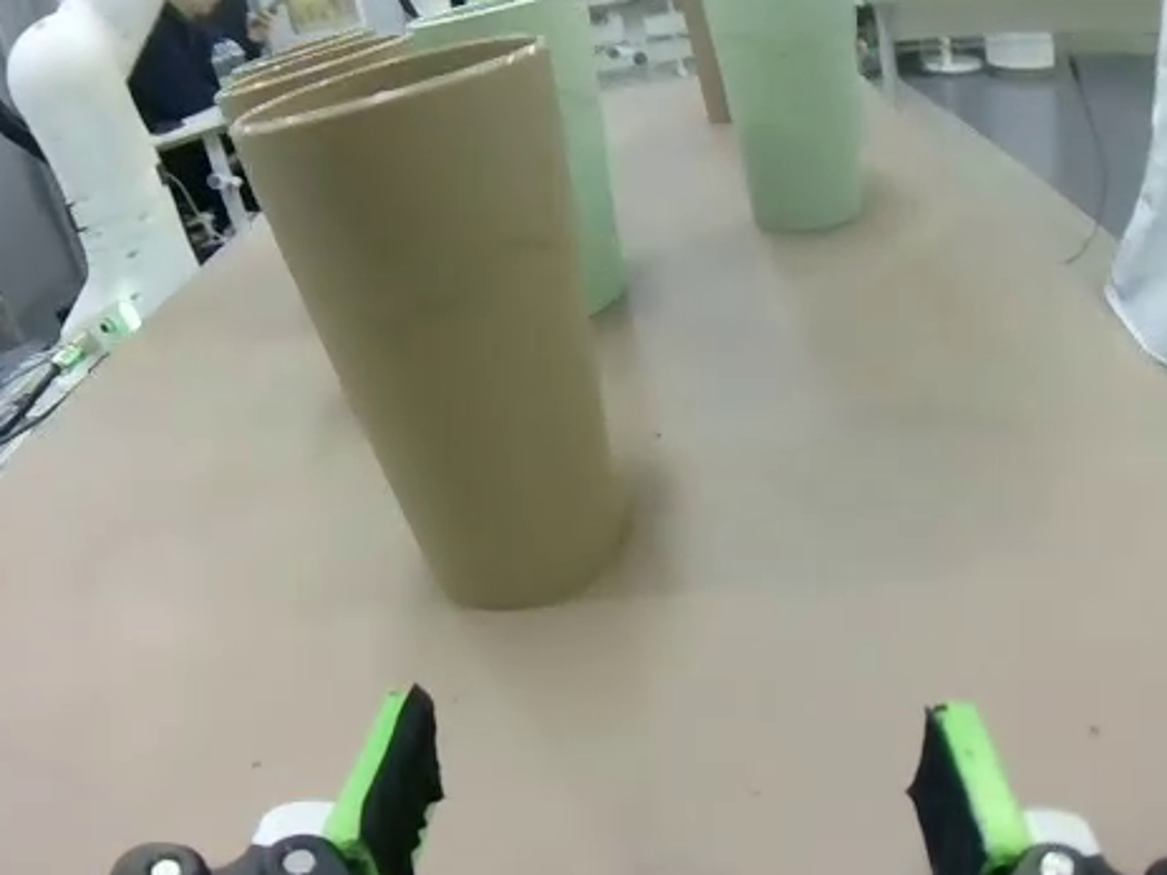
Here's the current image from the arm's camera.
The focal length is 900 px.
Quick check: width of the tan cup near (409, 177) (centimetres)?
approximately 7.1 cm
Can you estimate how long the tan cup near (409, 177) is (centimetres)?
approximately 17.3 cm
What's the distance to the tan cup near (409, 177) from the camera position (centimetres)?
approximately 19.9 cm
